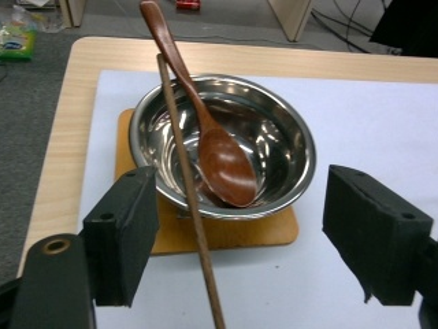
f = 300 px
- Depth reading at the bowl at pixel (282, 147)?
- roughly 242 mm
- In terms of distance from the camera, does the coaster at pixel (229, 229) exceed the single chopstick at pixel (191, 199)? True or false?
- true
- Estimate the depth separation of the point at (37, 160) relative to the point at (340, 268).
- roughly 754 mm
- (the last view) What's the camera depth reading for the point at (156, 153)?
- roughly 223 mm
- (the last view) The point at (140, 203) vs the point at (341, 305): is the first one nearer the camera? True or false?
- true
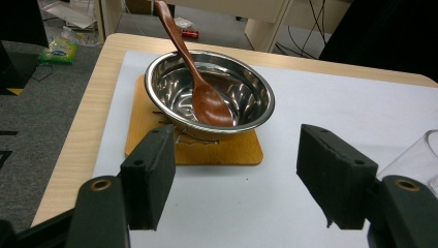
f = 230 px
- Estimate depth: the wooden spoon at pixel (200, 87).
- roughly 252 mm
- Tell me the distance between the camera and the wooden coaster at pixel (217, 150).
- roughly 234 mm
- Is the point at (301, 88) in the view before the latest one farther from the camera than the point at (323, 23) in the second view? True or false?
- false
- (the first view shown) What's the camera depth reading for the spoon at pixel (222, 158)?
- roughly 233 mm
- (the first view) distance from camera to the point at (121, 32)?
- roughly 1521 mm
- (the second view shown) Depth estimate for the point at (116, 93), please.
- roughly 266 mm
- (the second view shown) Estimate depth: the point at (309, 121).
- roughly 310 mm
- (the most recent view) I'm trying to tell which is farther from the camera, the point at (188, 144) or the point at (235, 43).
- the point at (235, 43)
